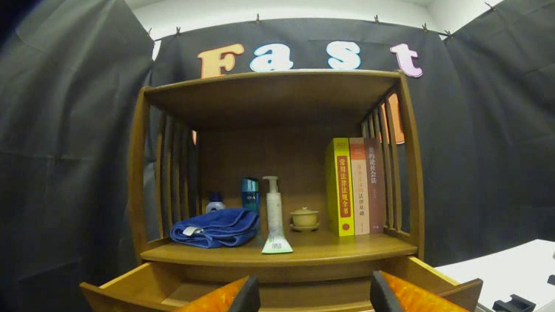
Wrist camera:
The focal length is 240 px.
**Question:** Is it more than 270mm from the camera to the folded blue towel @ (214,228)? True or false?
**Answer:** True.

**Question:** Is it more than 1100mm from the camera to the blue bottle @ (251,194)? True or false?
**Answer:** False.

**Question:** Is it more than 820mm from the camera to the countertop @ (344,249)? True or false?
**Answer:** False.

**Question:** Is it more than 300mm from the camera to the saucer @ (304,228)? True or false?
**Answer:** True.

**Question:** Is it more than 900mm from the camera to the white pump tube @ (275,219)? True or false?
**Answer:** False.

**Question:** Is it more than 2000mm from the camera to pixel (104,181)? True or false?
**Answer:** False.

